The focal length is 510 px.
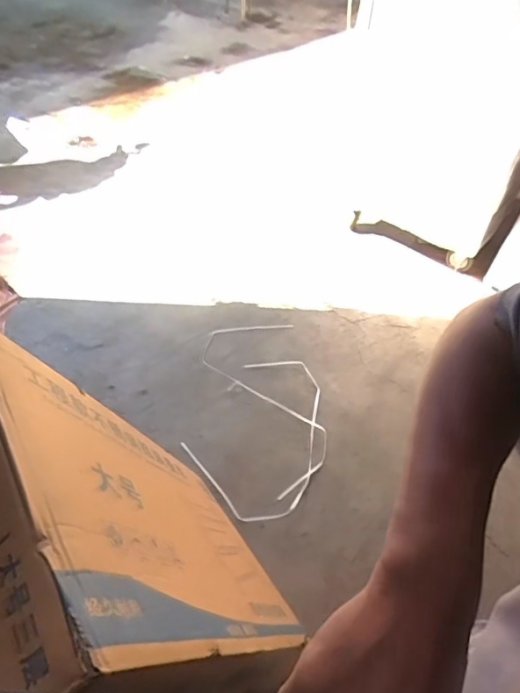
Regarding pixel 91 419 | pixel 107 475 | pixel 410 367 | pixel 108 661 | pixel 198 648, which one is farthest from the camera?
pixel 410 367

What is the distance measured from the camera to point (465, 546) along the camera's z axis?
0.294 meters

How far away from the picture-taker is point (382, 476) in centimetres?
162.1

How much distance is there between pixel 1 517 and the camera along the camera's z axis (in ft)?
1.848

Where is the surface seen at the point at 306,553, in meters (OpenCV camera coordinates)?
(0.131, 0.584, 1.423)

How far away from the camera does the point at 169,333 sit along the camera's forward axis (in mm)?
2053

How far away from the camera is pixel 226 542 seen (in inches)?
46.11

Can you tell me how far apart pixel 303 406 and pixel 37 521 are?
4.412 feet

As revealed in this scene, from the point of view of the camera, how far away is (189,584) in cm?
78.2

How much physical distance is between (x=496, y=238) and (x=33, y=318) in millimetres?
2125

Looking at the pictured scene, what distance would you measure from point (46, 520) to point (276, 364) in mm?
1441

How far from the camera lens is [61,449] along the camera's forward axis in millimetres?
711

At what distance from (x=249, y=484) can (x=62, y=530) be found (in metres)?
1.122

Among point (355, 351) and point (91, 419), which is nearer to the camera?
point (91, 419)

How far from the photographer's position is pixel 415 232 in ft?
7.520

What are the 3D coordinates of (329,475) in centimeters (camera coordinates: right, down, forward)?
(22.2, 41.1, 160.1)

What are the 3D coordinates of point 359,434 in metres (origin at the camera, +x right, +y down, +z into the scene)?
(0.346, 0.306, 1.751)

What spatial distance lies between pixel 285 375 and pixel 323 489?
1.628ft

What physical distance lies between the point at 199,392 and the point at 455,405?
5.129 ft

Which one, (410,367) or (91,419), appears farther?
(410,367)

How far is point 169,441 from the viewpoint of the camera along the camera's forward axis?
172.1 cm

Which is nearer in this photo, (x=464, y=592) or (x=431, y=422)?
(x=464, y=592)

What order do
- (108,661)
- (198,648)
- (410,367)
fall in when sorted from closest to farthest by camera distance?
(108,661) < (198,648) < (410,367)
